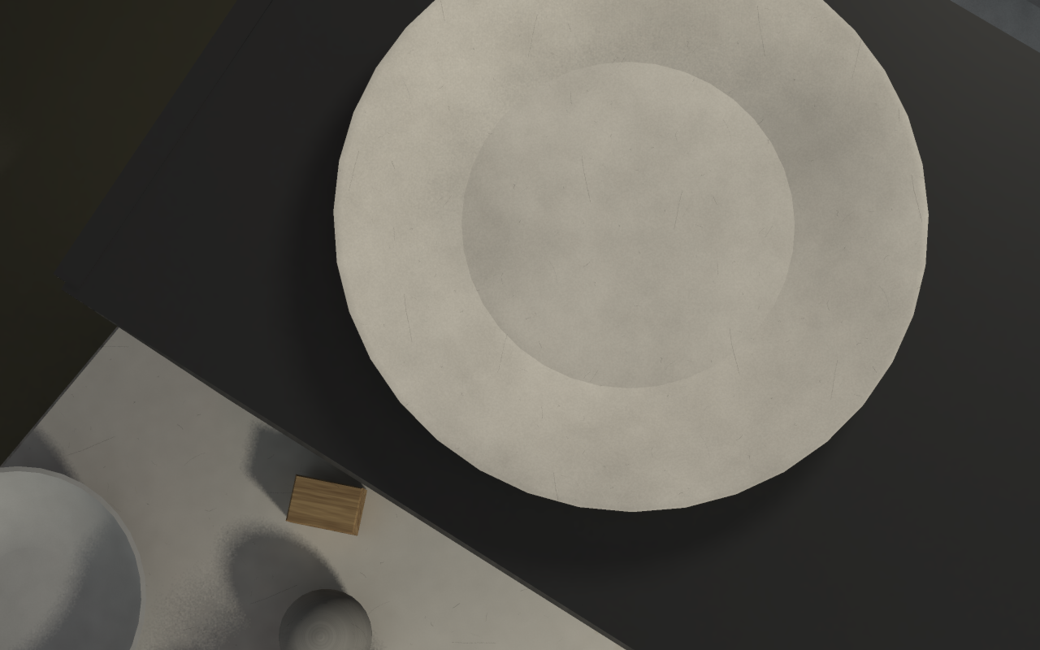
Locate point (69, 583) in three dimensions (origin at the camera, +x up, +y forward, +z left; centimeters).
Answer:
(-16.3, 110.7, 28.3)

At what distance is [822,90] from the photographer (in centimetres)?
71.9

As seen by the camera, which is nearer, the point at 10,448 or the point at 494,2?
the point at 494,2

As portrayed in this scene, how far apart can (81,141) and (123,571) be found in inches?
15.45

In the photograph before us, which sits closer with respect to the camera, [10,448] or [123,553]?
[123,553]

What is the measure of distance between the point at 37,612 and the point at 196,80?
19.47 inches

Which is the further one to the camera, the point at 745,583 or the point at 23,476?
the point at 23,476

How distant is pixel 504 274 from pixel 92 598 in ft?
1.659

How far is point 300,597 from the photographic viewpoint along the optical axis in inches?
42.36

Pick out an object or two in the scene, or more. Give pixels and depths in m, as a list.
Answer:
- block [326, 504]: 1.087 m
- ball [325, 623]: 1.052 m

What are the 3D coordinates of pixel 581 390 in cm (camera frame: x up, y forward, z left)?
(-2.6, 71.0, -2.5)

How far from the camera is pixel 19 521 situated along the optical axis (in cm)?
110.9

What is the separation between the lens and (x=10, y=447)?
170.4 cm

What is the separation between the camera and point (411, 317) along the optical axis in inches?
27.75

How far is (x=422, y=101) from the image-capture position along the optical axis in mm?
718

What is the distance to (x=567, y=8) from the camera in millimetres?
726

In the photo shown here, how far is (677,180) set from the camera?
0.724 meters

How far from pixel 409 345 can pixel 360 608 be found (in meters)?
0.412
